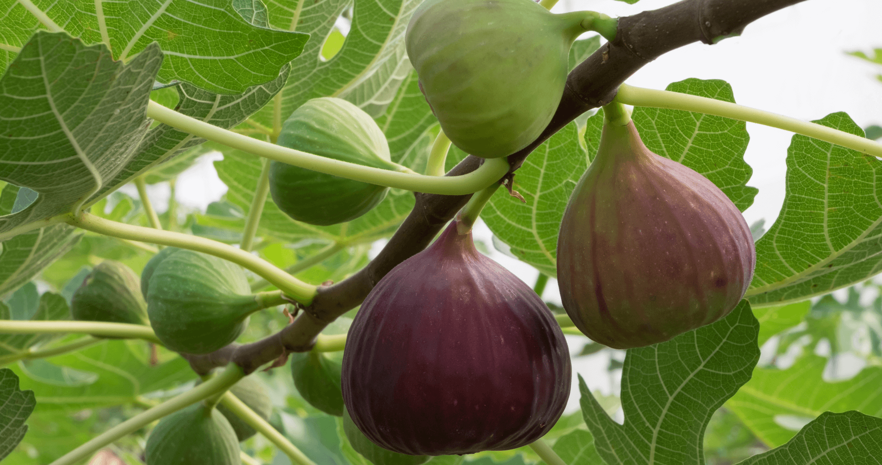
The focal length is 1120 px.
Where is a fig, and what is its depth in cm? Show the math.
Position in the image: (649, 247)
Opposite edges: (605, 113), (675, 335)
Apparent span = √((675 − 605)² + (335 − 113)²) = 233 px
Real span ≈ 5.3 cm
Distance from the camera = focal length × real span ÷ apparent span = 1120 × 5.3 ÷ 233 = 25.5 cm
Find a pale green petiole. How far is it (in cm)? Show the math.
Position in the image: (330, 164)
Opposite edges: (147, 114), (497, 180)
Apparent span = √((497 − 147)² + (180 − 114)²) = 356 px
Real span ≈ 8.4 cm
Distance from the camera = focal length × real span ÷ apparent span = 1120 × 8.4 ÷ 356 = 26.4 cm
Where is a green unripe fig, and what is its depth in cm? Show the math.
Position in the image: (200, 302)
Opposite edges: (147, 293), (283, 302)
Apparent span = √((283 − 147)² + (302 − 293)²) = 136 px
Real span ≈ 4.4 cm
Distance from the camera = focal length × real span ÷ apparent span = 1120 × 4.4 ÷ 136 = 36.2 cm
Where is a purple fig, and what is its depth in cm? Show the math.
Position in the image: (453, 355)
Opposite edges: (346, 345), (568, 368)
Apparent span = √((568 − 346)² + (368 − 345)²) = 223 px
Real span ≈ 5.3 cm
Distance from the camera = focal length × real span ÷ apparent span = 1120 × 5.3 ÷ 223 = 26.6 cm
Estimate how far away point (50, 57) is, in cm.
22.8
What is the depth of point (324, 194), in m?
0.34
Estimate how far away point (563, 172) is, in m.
0.36
